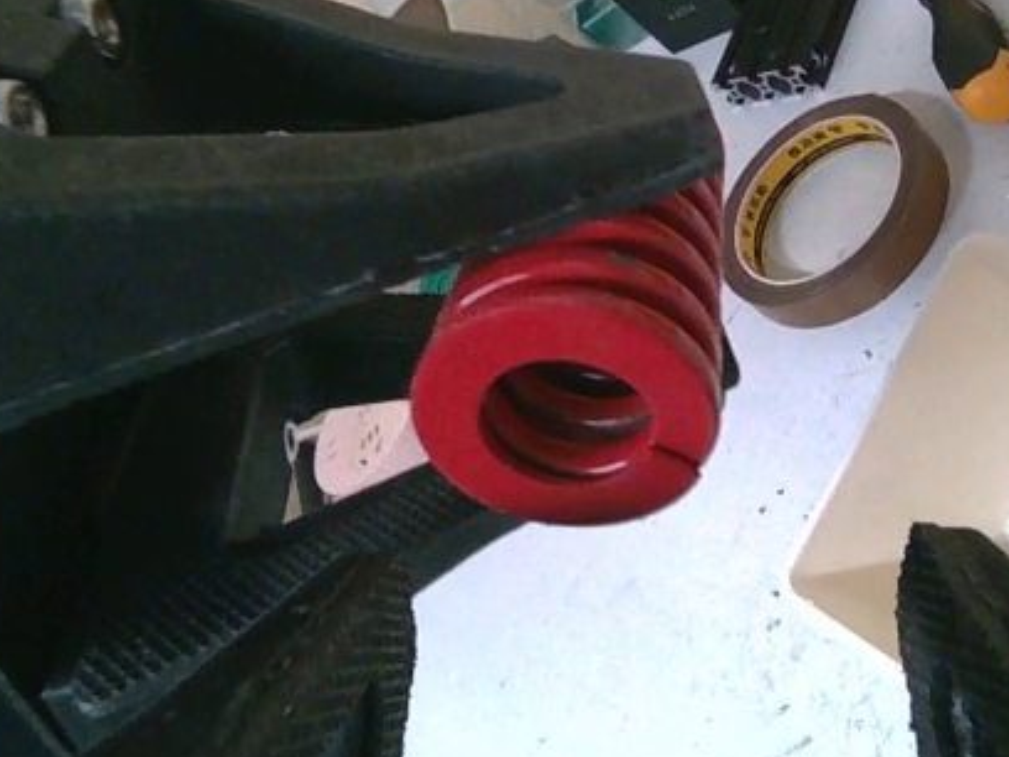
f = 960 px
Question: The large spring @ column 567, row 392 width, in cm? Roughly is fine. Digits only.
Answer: 3

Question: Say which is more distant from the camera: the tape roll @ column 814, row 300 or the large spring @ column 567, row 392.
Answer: tape roll

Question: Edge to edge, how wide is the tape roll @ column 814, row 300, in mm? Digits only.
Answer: 95

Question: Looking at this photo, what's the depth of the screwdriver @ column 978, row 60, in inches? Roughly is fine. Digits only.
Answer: 14

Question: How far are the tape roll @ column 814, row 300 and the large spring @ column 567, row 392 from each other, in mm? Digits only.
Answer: 272

